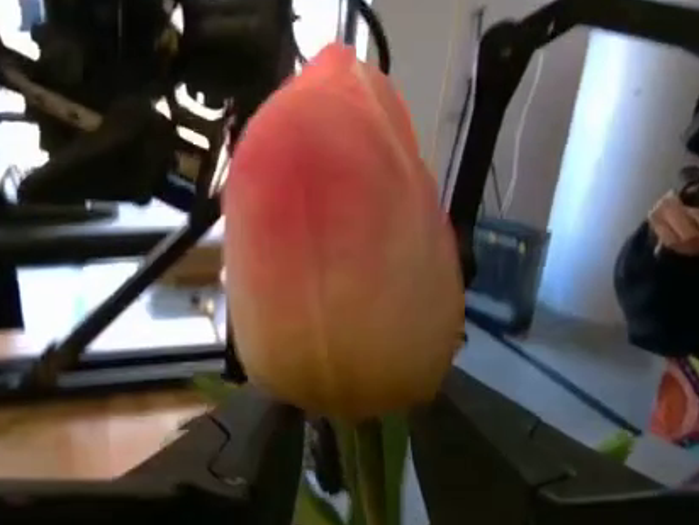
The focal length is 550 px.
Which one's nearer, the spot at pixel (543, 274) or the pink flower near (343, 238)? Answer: That would be the pink flower near (343, 238).
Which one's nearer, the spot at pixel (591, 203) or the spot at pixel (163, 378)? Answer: That would be the spot at pixel (163, 378).
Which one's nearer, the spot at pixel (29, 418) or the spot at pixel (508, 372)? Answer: That would be the spot at pixel (29, 418).
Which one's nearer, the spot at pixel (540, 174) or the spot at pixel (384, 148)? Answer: That would be the spot at pixel (384, 148).
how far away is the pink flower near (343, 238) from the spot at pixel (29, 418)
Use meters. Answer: Approximately 0.58 metres.
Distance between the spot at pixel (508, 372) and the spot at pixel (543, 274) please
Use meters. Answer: I'd say 1.00 metres.
